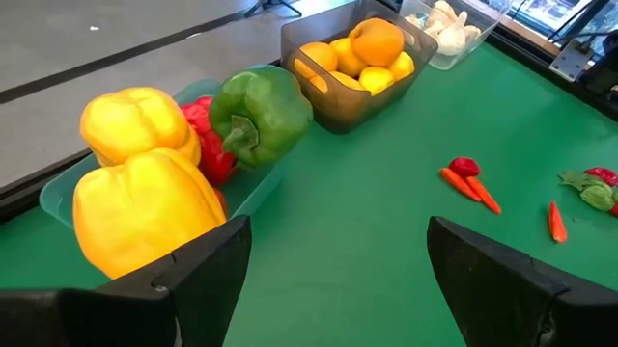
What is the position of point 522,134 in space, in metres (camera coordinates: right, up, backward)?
(0.328, 0.066, -0.482)

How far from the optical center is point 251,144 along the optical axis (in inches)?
9.46

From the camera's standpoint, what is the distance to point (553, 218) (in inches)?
15.14

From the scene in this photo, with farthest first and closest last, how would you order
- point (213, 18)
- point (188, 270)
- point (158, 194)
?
point (213, 18) > point (158, 194) > point (188, 270)

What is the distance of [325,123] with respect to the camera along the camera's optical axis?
396 mm

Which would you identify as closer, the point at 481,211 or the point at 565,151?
the point at 481,211

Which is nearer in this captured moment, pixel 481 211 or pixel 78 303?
pixel 78 303

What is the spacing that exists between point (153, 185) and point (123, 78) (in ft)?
5.20

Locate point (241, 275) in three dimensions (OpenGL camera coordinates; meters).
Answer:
(-0.021, -0.030, -0.095)

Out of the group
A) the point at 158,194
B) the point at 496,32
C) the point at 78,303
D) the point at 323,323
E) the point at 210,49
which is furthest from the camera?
the point at 210,49

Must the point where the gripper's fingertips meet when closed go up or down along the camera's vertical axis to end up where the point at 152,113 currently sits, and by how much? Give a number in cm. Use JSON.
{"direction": "up", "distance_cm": 6.4}

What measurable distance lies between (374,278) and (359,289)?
20 mm

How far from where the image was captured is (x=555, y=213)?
0.39m

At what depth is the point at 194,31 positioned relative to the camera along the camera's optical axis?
5.703 feet

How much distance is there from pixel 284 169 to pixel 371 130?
0.14 metres

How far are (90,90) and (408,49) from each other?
1476 mm

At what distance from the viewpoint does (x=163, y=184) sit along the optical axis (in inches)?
6.66

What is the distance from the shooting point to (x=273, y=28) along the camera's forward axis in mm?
1899

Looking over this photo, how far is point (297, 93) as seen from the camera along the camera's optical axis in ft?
0.83

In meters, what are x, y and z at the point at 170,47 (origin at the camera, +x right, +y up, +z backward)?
(-0.741, 0.678, -1.629)

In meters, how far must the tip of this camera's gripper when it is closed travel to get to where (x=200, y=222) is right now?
0.10

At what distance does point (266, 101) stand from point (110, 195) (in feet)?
0.38

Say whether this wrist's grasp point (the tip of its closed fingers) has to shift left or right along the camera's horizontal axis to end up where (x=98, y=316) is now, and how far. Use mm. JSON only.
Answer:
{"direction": "left", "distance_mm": 36}

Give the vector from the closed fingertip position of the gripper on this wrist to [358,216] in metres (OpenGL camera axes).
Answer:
(0.041, -0.024, -0.232)

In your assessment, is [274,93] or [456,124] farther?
[456,124]

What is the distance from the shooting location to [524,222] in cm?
38.4

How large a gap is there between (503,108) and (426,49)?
0.18 metres
